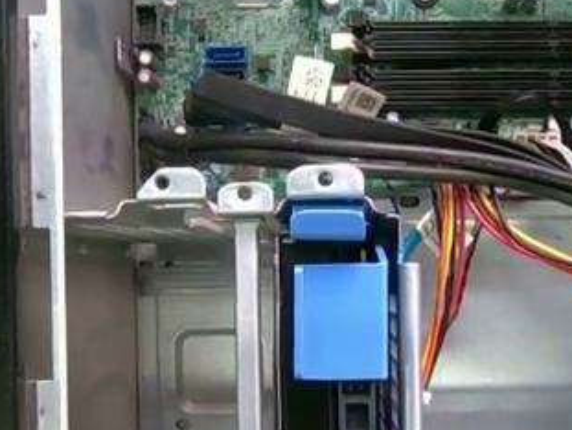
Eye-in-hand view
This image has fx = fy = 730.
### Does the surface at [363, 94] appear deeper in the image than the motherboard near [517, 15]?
no

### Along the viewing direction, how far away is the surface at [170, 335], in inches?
approximately 12.4 inches

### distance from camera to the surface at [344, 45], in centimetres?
approximately 29.6 centimetres

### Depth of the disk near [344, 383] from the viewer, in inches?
approximately 6.4 inches

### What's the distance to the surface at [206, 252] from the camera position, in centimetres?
approximately 31.7 centimetres

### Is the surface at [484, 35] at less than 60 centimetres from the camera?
yes

